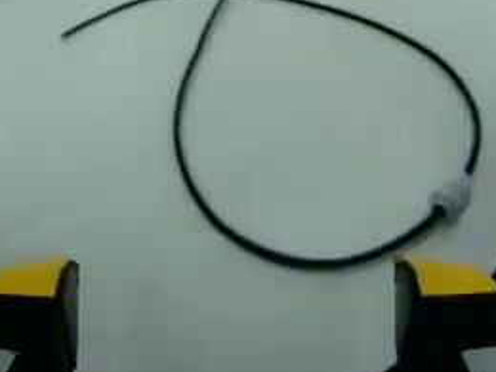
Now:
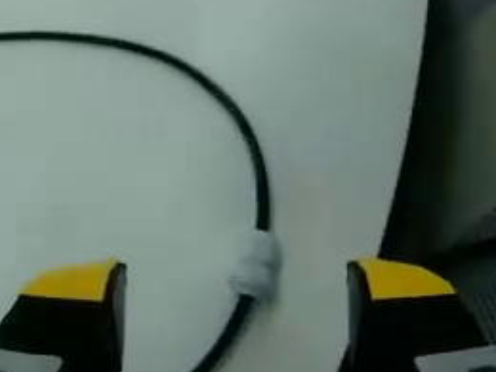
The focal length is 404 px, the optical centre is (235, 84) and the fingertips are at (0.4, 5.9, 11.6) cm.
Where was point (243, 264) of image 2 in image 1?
[446, 187]
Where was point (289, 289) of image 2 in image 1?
[466, 220]
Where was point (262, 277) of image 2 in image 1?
[456, 201]
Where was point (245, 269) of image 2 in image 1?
[446, 191]
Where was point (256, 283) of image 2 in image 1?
[452, 202]
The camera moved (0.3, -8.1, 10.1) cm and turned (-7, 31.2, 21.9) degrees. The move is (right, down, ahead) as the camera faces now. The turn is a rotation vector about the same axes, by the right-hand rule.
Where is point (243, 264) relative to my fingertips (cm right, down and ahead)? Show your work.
In image 1: (446, 187)
Lens distortion: large, but it mostly cancels out here
With the camera's turn undone = (446, 187) rotated by (7, -31.2, -21.9) degrees = (223, 91)
Disparity in y = 91 − 264 = -173 px
Pixels from centre = 91 − 84 = 7 px
Depth = (focal length × move down − pixels from centre × move ahead) / disparity = (404 × (-8.1) − 7 × 10.1) / (-173) = (-3272.4 − 70.7) / (-173) = -3343.1 / (-173) = 19.3 cm
Right of the camera ≈ 0.4 cm
Down from the camera ≈ 9.2 cm
From the fingertips = (right, down, depth) − fingertips = (0.4, 9.2, 19.3) − (0.4, 5.9, 11.6) = (0.0, 3.3, 7.7) cm
If I closed now, would that point be between the fingertips? no
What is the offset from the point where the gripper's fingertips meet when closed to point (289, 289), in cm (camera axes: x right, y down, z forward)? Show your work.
In image 1: (466, 220)
Lens distortion: too large to triangulate
Estimated depth ≈ 18.1 cm
Right of the camera ≈ 2.7 cm
Down from the camera ≈ 10.1 cm
From the fingertips = (right, down, depth) − fingertips = (2.7, 10.1, 18.1) − (0.4, 5.9, 11.6) = (2.3, 4.2, 6.5) cm
If I closed now, would that point be between the fingertips? no
